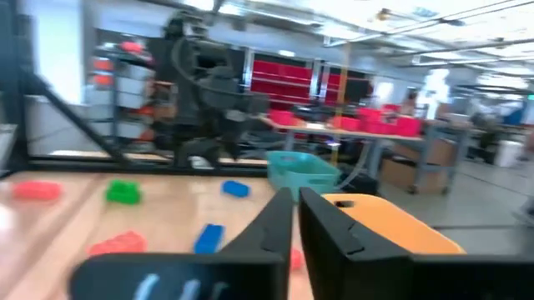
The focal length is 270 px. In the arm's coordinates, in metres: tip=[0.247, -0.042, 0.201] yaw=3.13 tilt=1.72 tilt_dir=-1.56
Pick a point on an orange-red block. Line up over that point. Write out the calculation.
Orange-red block: pixel (128, 242)
Going straight down, the gripper lands: below the image
Gap right in the image ~ -0.187 m
Gap up in the image ~ 0.240 m
Image right, in the arm's axes = (cos(yaw), sin(yaw)) = (cos(3.13), sin(3.13)) = (-1.000, 0.012)
Image up, in the arm's axes = (-sin(yaw), cos(yaw)) = (-0.012, -1.000)
Move = gap right * image right + gap up * image up = -0.187 * (-1.000, 0.012) + 0.240 * (-0.012, -1.000) = (0.184, -0.242) m
Goal = tip + move = (0.247, -0.042) + (0.184, -0.242) = (0.431, -0.284) m
Length of the move = sqrt(0.184**2 + (-0.242)**2) = 0.304 m
Already lined up (within 0.02 m)? 0.304 >= 0.02, so no
